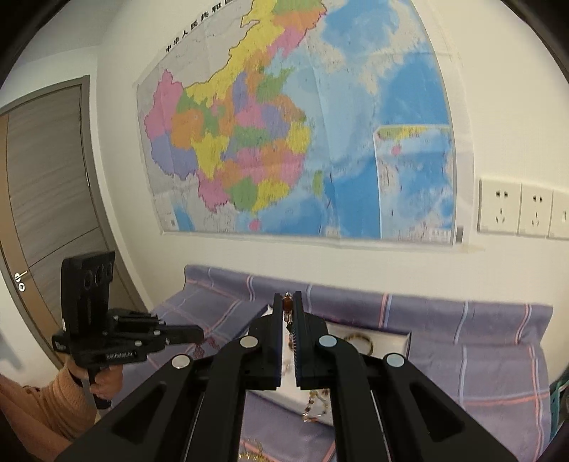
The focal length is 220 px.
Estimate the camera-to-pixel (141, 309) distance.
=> roughly 132.4cm
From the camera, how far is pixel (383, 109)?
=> roughly 26.2cm
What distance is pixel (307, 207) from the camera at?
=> roughly 40.9cm
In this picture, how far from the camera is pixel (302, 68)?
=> roughly 28.6cm
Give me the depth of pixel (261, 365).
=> roughly 7.0cm
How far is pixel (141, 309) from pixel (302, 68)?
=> roughly 170.5cm
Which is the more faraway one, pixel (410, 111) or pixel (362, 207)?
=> pixel (362, 207)
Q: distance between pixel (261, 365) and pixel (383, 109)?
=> roughly 35.6cm
